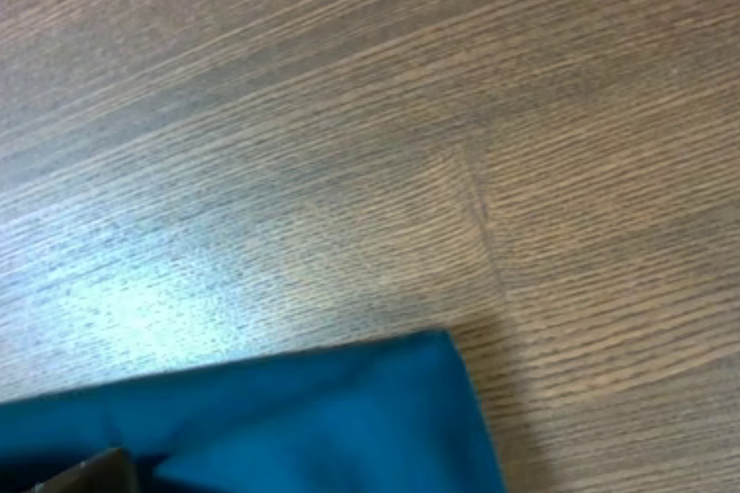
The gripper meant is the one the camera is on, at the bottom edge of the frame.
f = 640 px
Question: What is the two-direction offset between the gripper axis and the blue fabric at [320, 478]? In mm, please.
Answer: It's 53 millimetres left and 106 millimetres down.

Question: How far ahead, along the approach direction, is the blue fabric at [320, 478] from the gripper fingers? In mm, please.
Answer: Something like 109 millimetres.

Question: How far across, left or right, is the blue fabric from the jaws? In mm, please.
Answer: 53 millimetres left.

